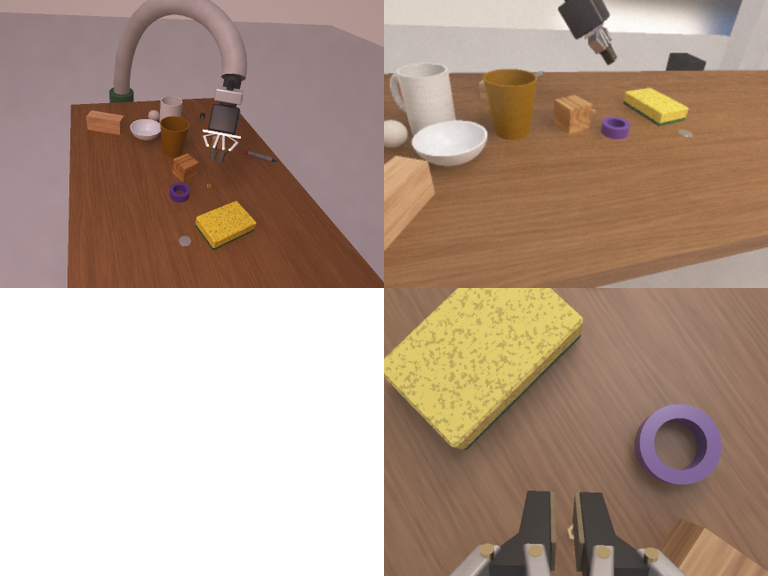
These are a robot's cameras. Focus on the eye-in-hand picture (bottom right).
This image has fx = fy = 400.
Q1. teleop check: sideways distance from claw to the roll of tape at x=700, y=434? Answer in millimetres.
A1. right: 90 millimetres

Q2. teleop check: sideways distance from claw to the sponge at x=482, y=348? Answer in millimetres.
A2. left: 47 millimetres

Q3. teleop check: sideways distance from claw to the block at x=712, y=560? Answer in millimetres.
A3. right: 79 millimetres

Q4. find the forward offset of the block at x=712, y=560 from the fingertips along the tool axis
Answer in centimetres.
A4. ~2.4 centimetres

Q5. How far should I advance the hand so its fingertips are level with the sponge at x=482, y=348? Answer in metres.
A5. ~0.117 metres

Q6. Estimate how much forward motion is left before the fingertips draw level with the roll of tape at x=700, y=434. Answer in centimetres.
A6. ~9.3 centimetres

